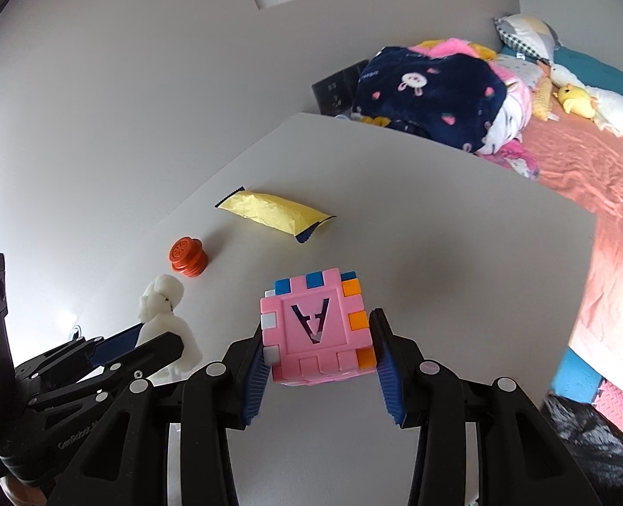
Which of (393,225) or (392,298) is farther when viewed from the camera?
(393,225)

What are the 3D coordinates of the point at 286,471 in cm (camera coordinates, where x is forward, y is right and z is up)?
(14.1, -2.0, -15.4)

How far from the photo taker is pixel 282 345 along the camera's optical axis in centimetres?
9.3

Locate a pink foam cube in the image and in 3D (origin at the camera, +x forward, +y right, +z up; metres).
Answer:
[319,328], at (0.091, 0.003, -0.027)

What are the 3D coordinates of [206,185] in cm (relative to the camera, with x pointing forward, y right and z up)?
(39.4, -16.8, 10.7)

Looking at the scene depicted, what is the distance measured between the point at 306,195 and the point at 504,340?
24.4 centimetres

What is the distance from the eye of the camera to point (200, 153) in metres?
0.373

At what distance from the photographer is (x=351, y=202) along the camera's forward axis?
0.268 m

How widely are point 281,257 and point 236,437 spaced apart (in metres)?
0.168

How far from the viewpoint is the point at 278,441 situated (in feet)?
0.515

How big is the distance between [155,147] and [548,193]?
0.498m

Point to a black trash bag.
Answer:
(593,446)

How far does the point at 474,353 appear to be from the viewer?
15.0cm

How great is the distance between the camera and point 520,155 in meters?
0.452

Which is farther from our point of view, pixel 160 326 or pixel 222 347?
pixel 222 347

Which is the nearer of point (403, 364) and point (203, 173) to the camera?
point (403, 364)

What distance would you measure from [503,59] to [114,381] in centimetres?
162.4

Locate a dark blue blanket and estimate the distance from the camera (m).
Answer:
[428,89], 0.347 m

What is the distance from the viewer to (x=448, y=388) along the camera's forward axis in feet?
0.205

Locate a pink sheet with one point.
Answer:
(619,202)

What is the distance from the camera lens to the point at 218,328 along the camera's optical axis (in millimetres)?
230
